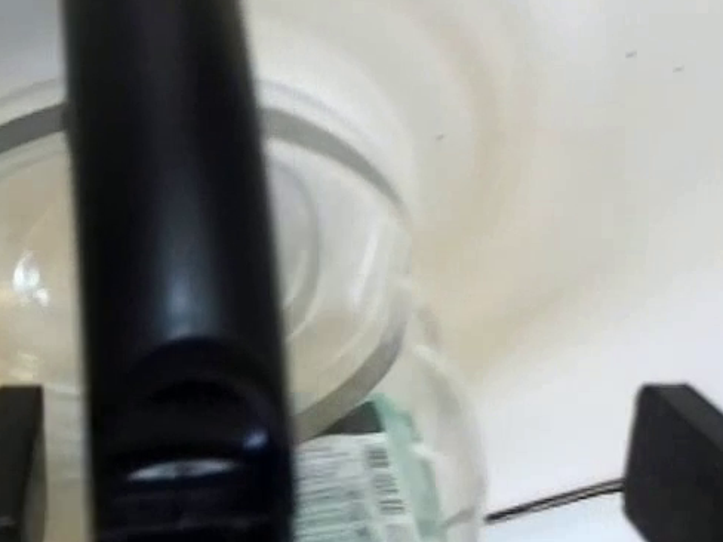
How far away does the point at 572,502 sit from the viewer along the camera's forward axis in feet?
1.449

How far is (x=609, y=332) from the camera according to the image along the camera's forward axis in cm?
36.6

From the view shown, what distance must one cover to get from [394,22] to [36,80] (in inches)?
3.29

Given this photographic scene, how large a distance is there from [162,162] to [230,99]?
0.016 meters

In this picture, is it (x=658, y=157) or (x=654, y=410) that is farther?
(x=658, y=157)

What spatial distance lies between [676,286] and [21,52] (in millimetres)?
213

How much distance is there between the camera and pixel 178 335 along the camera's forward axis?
0.141 m

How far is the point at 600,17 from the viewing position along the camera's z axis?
27.1 centimetres

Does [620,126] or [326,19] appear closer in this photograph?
[326,19]

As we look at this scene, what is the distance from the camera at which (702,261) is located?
0.349m

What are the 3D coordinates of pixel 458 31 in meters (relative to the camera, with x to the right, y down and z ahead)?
(0.021, -0.056, 0.264)

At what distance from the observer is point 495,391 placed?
37.8cm

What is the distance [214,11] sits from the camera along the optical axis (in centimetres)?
16.5

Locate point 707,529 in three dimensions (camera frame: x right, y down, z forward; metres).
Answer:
(0.043, 0.033, 0.150)

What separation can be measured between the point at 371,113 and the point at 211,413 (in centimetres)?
14.5

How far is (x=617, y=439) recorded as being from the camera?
0.416 metres

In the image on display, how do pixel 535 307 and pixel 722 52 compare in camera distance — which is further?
pixel 535 307
